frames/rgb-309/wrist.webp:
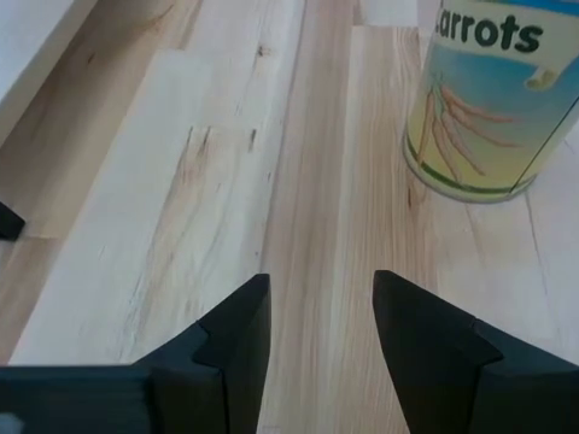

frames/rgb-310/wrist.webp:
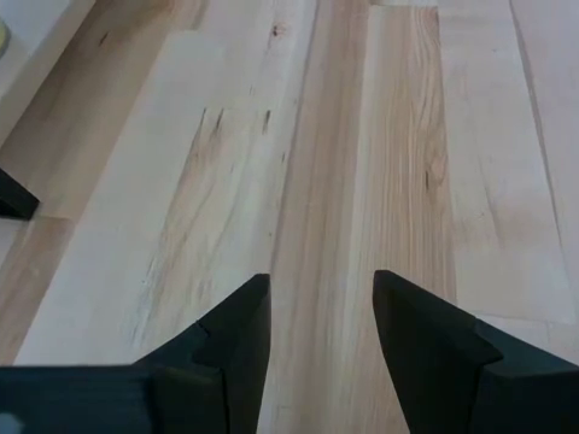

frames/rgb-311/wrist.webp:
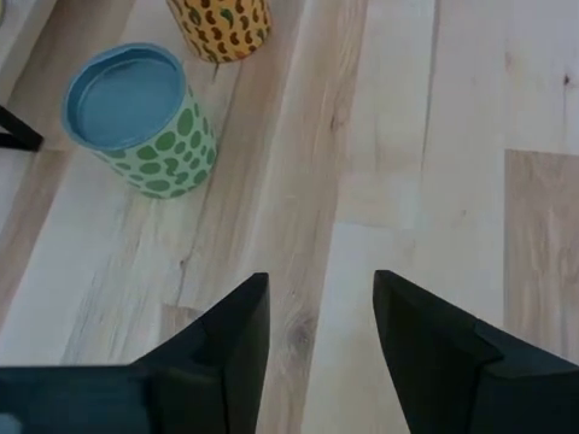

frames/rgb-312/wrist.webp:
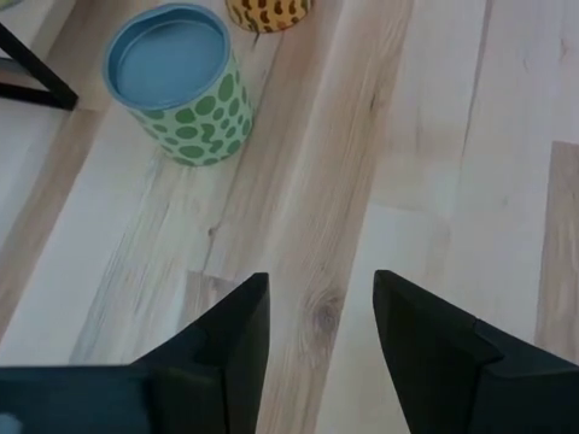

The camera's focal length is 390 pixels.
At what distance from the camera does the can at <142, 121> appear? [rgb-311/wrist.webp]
0.192 m
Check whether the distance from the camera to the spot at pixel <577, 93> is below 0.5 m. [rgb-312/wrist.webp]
Yes
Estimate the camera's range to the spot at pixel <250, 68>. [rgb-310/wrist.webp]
0.238 m
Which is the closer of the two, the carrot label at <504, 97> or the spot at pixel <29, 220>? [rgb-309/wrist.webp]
The carrot label at <504, 97>
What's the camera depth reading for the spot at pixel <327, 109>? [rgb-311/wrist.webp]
0.243 m
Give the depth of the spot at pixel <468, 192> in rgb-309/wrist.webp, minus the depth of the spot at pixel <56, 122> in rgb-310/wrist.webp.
-0.046 m
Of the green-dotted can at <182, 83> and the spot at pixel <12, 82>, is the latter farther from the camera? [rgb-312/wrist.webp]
Yes
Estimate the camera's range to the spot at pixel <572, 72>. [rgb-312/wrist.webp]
0.222 m
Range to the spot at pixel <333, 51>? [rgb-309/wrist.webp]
0.254 m
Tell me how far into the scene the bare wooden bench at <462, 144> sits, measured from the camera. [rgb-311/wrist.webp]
0.224 m
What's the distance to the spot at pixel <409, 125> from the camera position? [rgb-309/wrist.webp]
0.195 m
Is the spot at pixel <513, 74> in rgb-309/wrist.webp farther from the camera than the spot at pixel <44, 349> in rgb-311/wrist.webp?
No
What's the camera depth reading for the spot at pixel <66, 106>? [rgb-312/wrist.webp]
0.255 m
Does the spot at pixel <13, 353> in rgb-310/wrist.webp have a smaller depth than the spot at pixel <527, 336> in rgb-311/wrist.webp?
Yes
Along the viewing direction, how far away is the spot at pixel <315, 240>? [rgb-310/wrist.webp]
0.175 m
